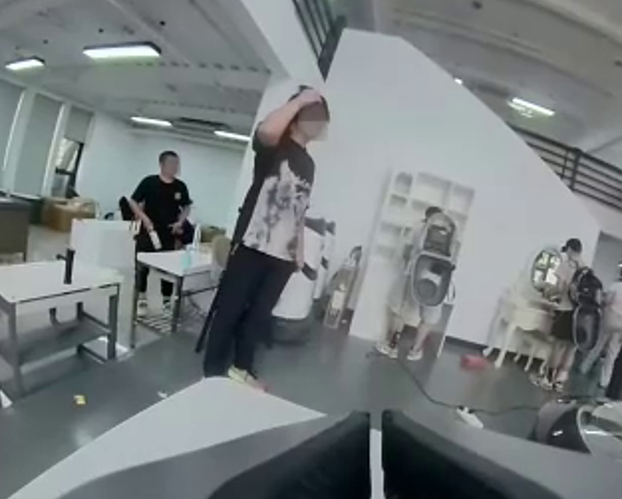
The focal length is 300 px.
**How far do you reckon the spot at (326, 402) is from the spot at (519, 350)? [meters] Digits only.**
2.804

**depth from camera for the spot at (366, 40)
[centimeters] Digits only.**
373.6

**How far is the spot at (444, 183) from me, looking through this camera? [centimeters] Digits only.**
334.0

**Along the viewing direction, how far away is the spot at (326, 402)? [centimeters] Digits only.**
184.0

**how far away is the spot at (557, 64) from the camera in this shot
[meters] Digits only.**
5.030

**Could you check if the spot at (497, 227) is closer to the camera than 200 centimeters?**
no

